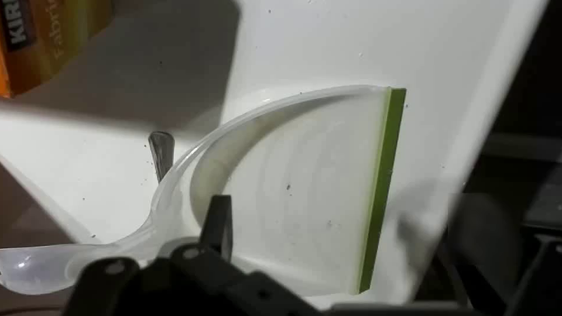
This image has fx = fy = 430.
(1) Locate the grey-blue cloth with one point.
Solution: not found
(2) How far does the camera sit from the translucent dustpan at (x=294, y=177) (centimeters)? Leave out the unit.
Solution: 36.2
